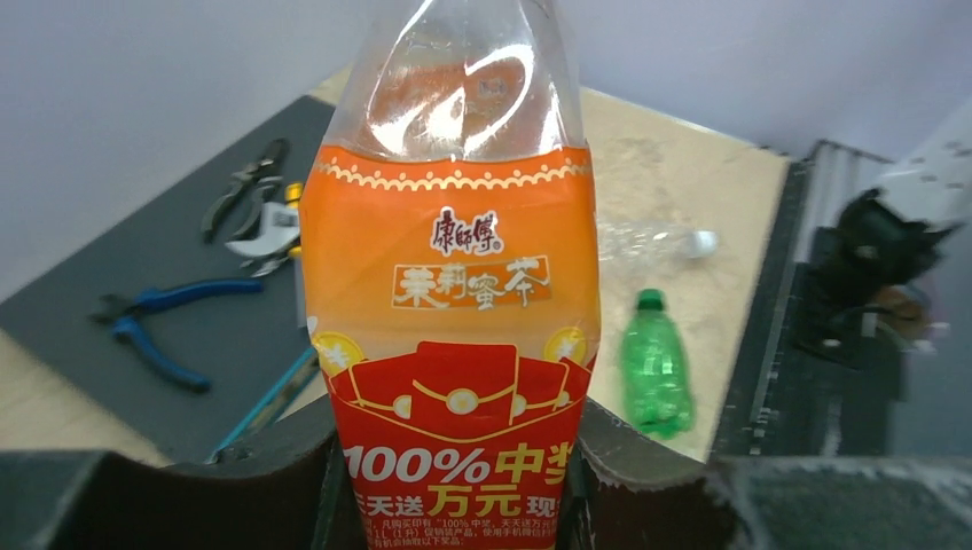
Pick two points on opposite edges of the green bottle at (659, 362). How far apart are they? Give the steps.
True span ≈ 5.9 cm
Edges: (622, 369), (684, 359)
Span in pixels = √((684 − 622)² + (369 − 359)²) = 63 px
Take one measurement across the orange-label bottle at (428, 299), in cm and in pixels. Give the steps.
True span ≈ 4.5 cm
Edges: (307, 305), (597, 291)
Span in pixels = √((597 − 307)² + (305 − 291)²) = 290 px
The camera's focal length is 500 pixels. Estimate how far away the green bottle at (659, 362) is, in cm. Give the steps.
Depth = focal length × true span / span in pixels = 500 × 5.9 / 63 = 46.8 cm
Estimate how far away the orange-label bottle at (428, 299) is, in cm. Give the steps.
Depth = focal length × true span / span in pixels = 500 × 4.5 / 290 = 7.8 cm
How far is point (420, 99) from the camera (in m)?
0.080
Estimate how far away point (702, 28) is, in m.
0.704
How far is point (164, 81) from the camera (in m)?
0.559
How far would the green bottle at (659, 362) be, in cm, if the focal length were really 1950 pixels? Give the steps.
Depth = focal length × true span / span in pixels = 1950 × 5.9 / 63 = 182.6 cm
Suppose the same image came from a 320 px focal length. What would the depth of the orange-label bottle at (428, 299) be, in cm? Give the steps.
Depth = focal length × true span / span in pixels = 320 × 4.5 / 290 = 5.0 cm
